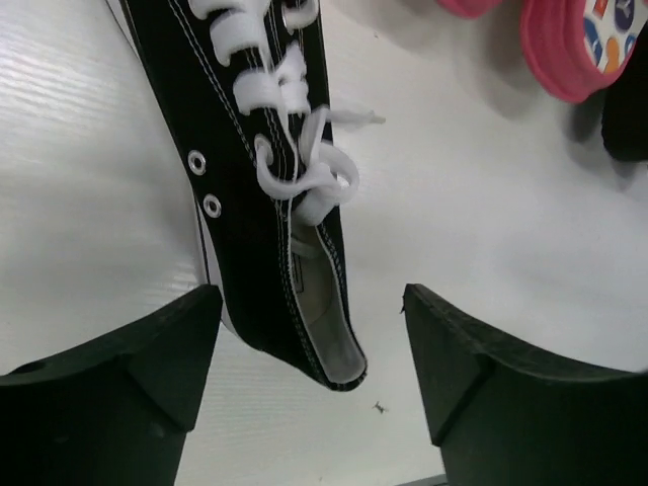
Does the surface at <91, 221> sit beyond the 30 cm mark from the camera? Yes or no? no
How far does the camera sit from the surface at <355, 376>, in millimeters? about 164 mm
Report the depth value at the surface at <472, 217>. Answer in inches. about 11.5 in
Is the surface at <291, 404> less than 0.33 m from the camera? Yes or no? yes
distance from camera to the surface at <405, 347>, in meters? about 0.286 m
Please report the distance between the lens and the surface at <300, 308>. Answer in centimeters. about 15.8 cm
